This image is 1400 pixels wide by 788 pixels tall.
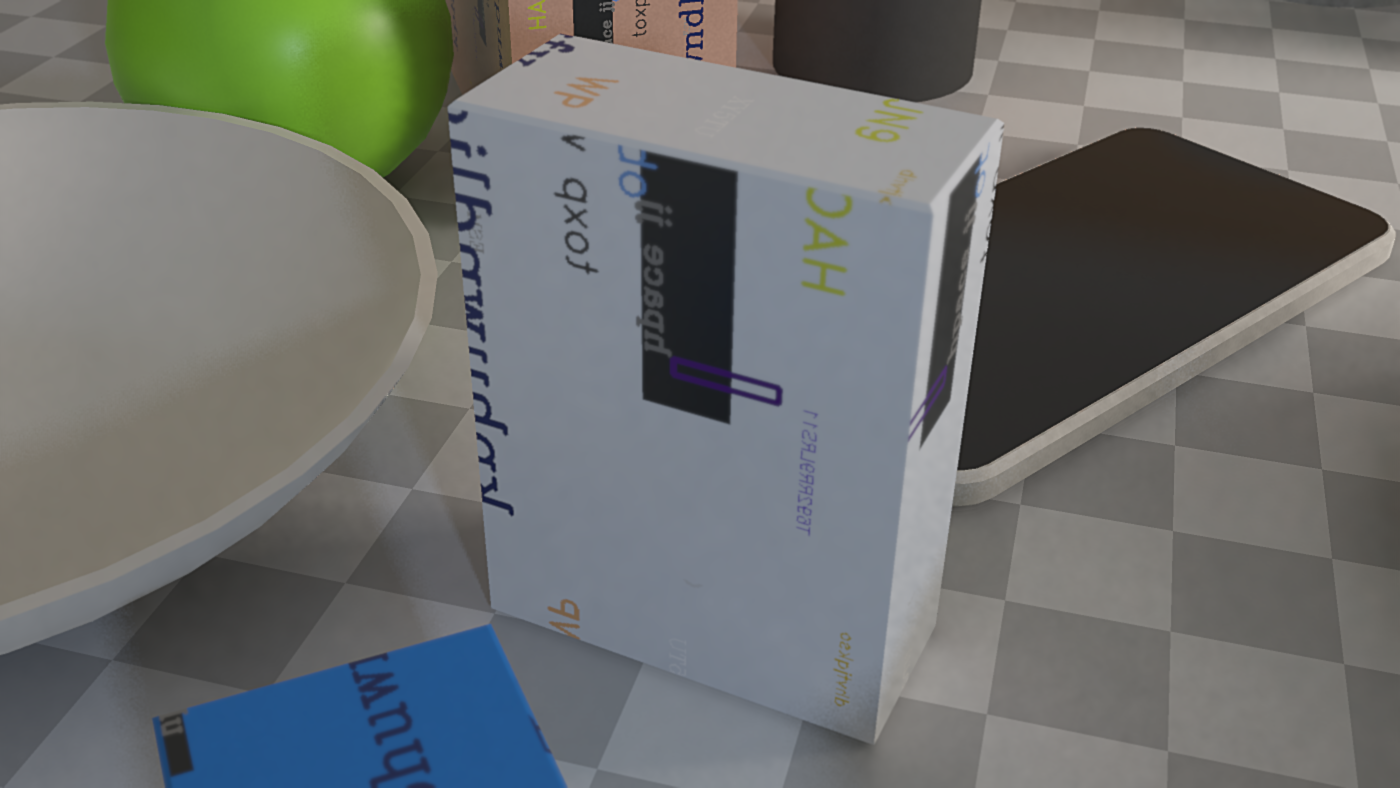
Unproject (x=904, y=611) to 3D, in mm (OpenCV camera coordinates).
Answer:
(30, 32, 219)

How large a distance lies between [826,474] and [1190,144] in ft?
0.743

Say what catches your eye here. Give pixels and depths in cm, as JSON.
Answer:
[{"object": "box", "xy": [721, 364], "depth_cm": 20.0}]

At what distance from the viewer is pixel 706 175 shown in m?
0.186

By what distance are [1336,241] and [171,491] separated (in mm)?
257

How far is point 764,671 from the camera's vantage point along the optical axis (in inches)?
8.92

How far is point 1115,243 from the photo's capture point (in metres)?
0.340

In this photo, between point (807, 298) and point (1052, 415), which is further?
point (1052, 415)

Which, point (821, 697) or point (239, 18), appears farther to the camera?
point (239, 18)

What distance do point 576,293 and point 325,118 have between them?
151mm

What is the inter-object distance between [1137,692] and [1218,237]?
0.145 m

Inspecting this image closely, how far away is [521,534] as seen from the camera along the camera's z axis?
0.235 metres

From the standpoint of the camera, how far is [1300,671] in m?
0.240

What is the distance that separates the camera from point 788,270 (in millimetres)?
187

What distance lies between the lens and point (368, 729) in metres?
0.174

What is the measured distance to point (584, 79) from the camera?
0.204 metres

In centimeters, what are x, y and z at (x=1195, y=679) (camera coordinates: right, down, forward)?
(7.9, 4.5, 23.8)

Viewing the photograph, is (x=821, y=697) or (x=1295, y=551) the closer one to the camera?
(x=821, y=697)
